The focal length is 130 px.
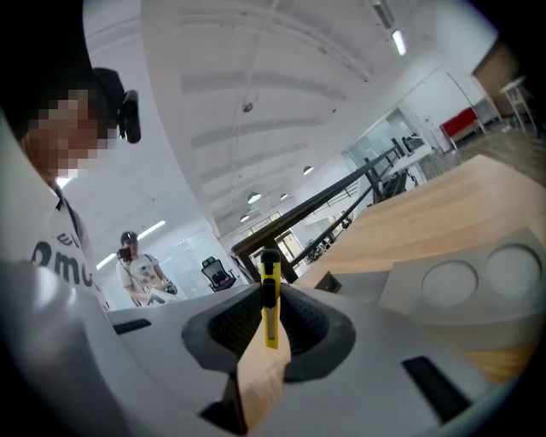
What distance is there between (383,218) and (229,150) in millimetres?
3360

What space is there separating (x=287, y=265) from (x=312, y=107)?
11.760 ft

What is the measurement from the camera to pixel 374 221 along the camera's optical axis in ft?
1.77

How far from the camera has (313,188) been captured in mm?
5914

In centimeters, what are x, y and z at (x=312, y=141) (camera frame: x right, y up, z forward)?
(126.8, 248.5, 365.3)

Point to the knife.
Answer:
(270, 300)

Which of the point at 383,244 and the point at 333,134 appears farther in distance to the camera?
the point at 333,134

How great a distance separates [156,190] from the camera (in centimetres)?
285.3

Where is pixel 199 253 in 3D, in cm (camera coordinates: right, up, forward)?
(-290.4, -136.9, 461.4)

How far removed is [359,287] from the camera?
9.53 inches

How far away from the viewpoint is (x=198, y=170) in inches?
118.39

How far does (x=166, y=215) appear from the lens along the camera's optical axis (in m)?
3.95

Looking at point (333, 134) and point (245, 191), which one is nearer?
point (333, 134)

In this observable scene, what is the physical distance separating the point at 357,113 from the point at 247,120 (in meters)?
3.37

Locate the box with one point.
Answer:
(478, 286)

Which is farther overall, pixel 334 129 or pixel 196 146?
pixel 334 129

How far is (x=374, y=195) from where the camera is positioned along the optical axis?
3406mm

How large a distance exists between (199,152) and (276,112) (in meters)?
1.98

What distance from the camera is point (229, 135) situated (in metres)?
2.51

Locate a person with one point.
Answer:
(136, 270)
